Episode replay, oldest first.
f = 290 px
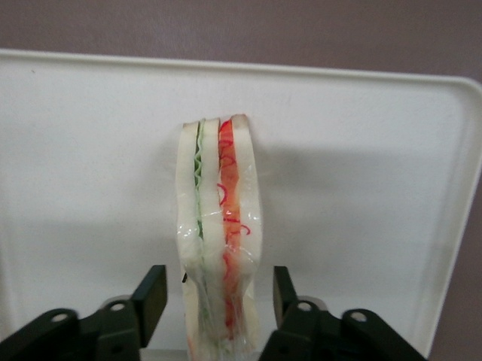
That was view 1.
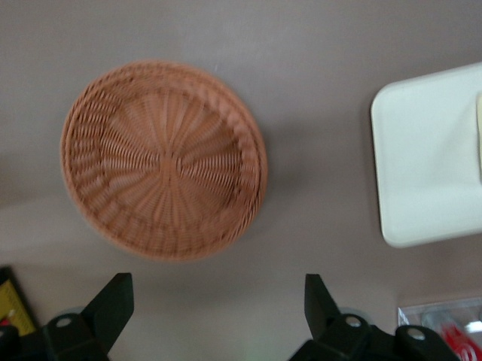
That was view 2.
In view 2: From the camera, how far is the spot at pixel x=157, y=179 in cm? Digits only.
46.0
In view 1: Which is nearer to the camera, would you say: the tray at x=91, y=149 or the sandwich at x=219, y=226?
sandwich
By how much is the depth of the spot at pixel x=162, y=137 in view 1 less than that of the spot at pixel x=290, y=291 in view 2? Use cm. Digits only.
33.0
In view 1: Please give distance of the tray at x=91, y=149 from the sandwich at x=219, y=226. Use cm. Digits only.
12.7
